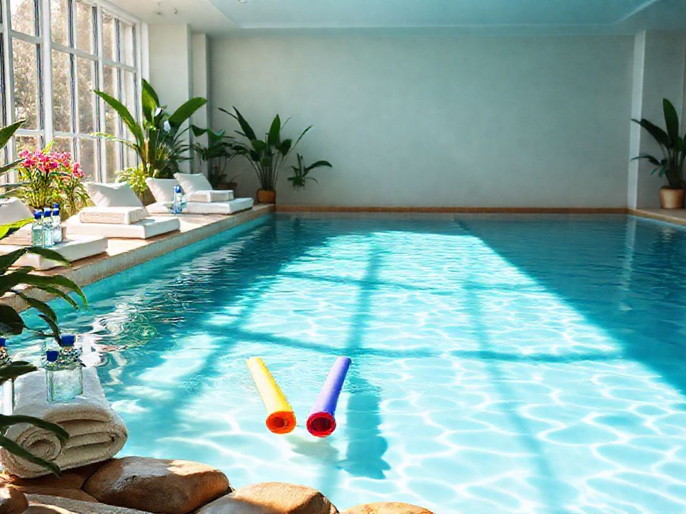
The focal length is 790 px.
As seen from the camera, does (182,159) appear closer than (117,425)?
No

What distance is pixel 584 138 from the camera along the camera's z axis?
17.1 meters

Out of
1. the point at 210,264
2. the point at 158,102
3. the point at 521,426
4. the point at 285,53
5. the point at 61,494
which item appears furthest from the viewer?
the point at 285,53

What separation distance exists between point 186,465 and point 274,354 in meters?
2.30

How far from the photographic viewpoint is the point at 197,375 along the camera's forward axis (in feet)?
14.5

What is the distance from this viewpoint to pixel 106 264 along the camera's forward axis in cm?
750

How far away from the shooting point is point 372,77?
17.1m

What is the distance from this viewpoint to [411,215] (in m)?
16.6

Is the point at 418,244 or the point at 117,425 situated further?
the point at 418,244

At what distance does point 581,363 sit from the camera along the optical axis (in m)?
4.73

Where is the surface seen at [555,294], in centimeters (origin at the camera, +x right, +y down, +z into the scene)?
(191, 34, 709)

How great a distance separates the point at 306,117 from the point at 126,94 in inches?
157

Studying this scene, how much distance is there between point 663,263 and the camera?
9099 millimetres

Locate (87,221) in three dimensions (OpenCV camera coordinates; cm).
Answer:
(-298, -42, 913)

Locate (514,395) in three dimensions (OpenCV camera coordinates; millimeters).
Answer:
(890, 719, 4101)

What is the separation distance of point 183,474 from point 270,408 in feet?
3.31

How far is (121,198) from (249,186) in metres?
7.73

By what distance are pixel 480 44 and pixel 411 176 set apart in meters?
3.16

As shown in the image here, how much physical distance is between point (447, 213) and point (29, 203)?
10.0 m

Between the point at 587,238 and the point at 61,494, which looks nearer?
the point at 61,494

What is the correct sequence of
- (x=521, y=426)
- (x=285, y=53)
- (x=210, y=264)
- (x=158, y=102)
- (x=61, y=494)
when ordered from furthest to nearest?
1. (x=285, y=53)
2. (x=158, y=102)
3. (x=210, y=264)
4. (x=521, y=426)
5. (x=61, y=494)

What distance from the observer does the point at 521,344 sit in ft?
17.1

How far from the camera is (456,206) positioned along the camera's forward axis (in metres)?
17.4
